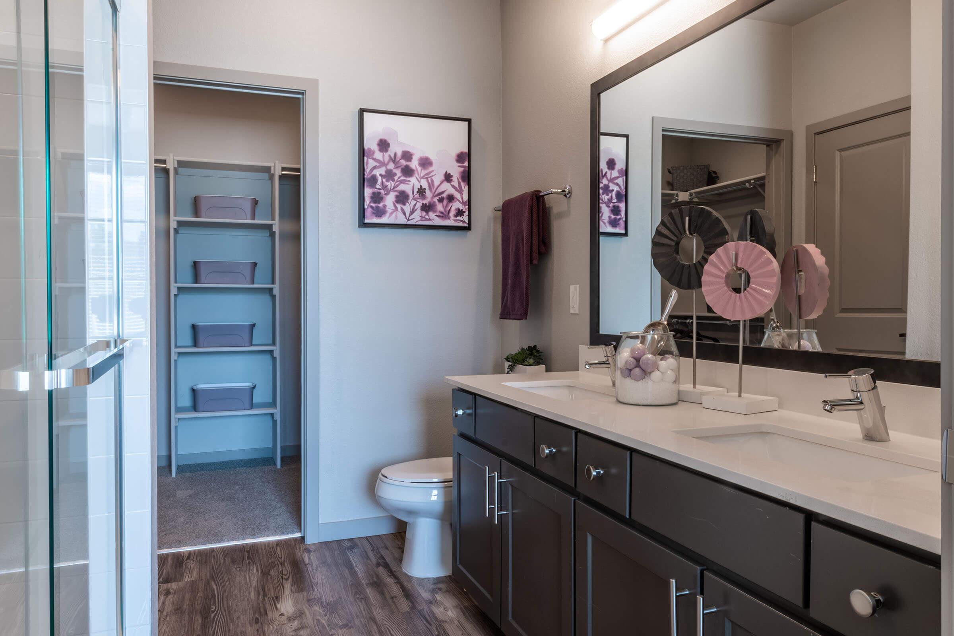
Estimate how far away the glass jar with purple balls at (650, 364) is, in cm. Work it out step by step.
Endpoints: (646, 332), (646, 405)
Real span: about 18.9 cm
Span in the image = 405 - 332 = 73 px
Focal length: about 620 px
Distance from the camera = focal length * real span / span in the image = 620 * 18.9 / 73 = 160.5 cm
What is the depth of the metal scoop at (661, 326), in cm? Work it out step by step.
Endpoints: (678, 293), (644, 343)
Real span: about 15.7 cm
Span in the image = sqrt((678 - 644)^2 + (343 - 293)^2) = 60 px
Distance from the camera = focal length * real span / span in the image = 620 * 15.7 / 60 = 162.2 cm
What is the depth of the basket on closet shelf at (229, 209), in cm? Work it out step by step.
Endpoints: (195, 206), (255, 209)
Real span: about 37.4 cm
Span in the image = sqrt((255 - 195)^2 + (209 - 206)^2) = 60 px
Distance from the camera = focal length * real span / span in the image = 620 * 37.4 / 60 = 386.5 cm
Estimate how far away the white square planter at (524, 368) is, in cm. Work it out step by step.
Endpoints: (504, 366), (545, 371)
Real span: about 17.1 cm
Span in the image = sqrt((545 - 504)^2 + (371 - 366)^2) = 41 px
Distance from the camera = focal length * real span / span in the image = 620 * 17.1 / 41 = 258.6 cm
